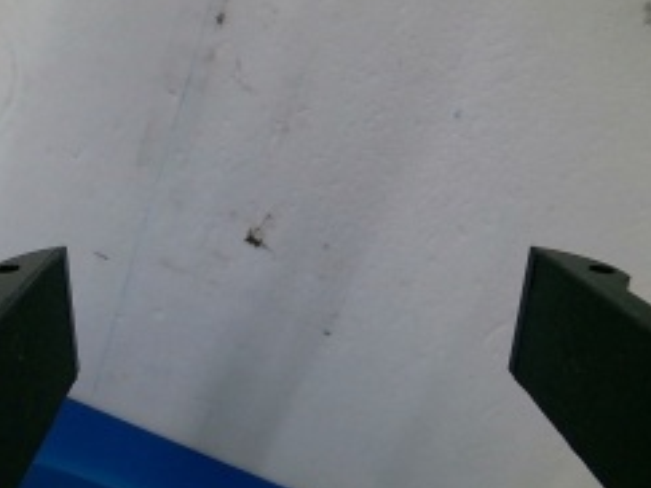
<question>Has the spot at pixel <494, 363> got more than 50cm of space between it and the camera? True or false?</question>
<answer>false</answer>
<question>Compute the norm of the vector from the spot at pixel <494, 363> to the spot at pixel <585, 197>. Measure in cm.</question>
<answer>6.4</answer>
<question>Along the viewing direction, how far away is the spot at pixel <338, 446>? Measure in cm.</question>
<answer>21.9</answer>
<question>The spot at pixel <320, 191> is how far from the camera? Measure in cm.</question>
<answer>20.5</answer>
